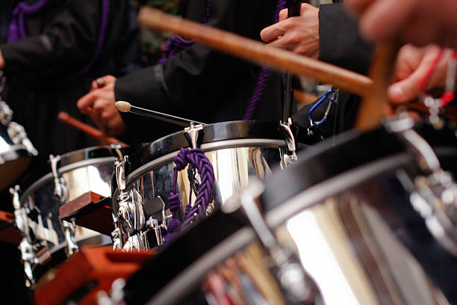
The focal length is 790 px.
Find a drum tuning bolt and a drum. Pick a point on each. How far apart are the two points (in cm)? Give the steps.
Drum tuning bolt: pixel (128, 212), depth ~ 137.3 cm
Drum: pixel (219, 160), depth ~ 134.8 cm
Offset in the image plane ~ 18.2 cm
Depth offset = 137.3 - 134.8 = 2.5 cm
Distance = sqrt(offset in the image plane**2 + depth offset**2) = sqrt(18.2**2 + 2.5**2) = 18.4 cm
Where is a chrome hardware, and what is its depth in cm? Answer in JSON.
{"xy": [273, 247], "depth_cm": 90.9}
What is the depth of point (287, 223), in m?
0.920
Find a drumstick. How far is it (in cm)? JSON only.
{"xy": [257, 52], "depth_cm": 97.9}
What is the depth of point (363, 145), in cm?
92.0
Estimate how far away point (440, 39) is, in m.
0.946
